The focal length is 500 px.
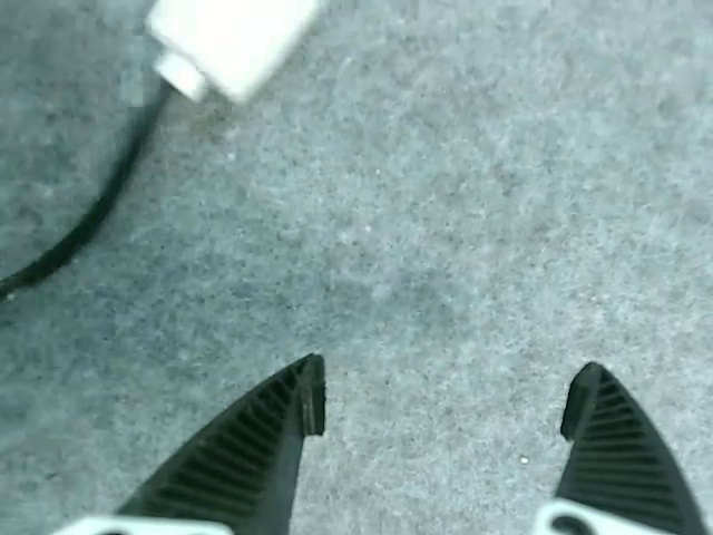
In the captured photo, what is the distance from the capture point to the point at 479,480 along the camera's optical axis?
0.159 metres

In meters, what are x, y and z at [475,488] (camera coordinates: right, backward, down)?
(0.033, -0.158, 0.069)

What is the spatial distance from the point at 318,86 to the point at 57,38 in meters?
0.078

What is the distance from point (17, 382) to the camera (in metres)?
0.148

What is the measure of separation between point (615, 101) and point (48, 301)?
0.603ft

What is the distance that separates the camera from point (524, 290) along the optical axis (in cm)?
15.7

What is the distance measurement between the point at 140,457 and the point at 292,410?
7.5cm

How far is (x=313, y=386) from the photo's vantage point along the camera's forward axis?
113 mm

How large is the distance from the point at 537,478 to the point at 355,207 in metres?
0.103

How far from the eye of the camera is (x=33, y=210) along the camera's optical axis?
0.148 meters

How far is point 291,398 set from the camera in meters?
0.107

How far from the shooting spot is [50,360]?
5.85 inches

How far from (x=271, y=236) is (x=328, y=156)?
0.030 metres

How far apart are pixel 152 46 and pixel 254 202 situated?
5.5 cm

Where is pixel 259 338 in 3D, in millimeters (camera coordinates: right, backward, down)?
(-33, -151, 21)

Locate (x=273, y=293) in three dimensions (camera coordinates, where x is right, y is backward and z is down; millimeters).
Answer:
(-29, -151, 8)

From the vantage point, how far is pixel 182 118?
0.151 meters

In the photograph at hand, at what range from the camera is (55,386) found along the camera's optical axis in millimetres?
149
